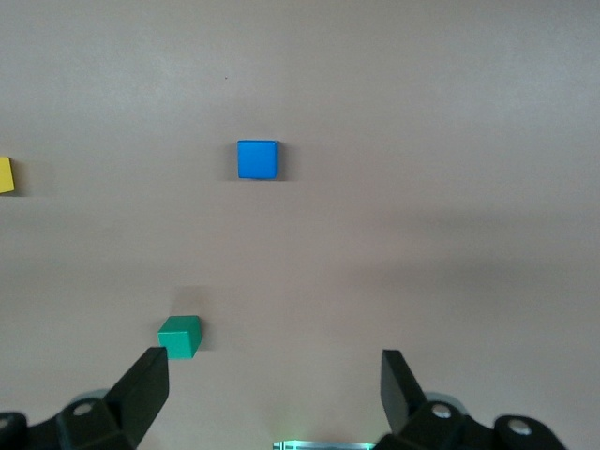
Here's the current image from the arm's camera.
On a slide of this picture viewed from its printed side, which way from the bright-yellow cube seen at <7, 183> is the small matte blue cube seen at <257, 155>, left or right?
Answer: right
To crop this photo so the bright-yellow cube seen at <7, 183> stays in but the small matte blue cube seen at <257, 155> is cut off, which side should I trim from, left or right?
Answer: right
